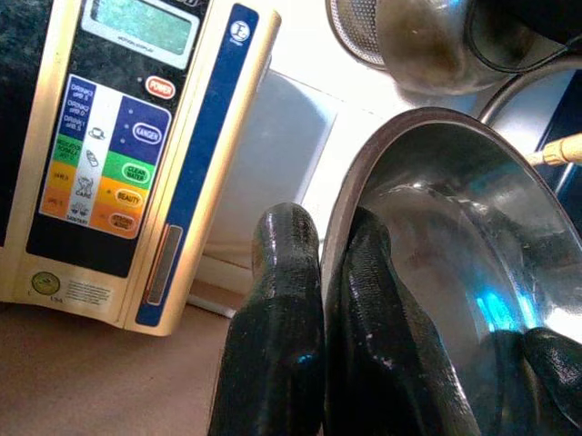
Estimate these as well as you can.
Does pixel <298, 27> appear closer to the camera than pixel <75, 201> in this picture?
Nope
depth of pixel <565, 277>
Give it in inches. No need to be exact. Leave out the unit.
7
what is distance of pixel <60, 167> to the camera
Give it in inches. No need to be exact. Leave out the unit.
10
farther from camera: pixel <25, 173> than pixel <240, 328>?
Yep
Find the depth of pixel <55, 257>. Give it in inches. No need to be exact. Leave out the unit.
11
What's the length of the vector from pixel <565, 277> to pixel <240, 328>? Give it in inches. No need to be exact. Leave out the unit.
7
